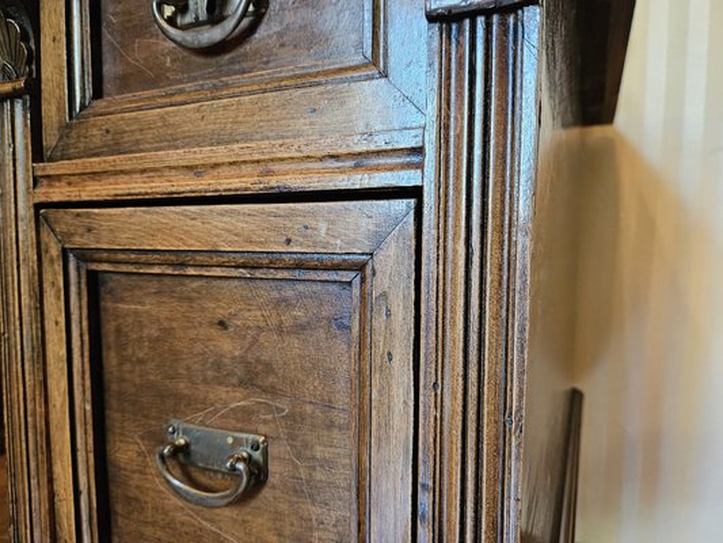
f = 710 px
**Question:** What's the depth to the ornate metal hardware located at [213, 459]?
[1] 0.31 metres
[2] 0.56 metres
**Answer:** 2

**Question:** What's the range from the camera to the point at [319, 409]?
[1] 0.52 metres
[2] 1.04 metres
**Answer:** 1

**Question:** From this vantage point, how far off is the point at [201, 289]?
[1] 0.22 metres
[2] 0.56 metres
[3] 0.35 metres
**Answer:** 2

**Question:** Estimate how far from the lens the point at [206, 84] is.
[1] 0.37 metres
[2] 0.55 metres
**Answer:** 2

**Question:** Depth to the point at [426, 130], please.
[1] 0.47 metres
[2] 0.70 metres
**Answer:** 1

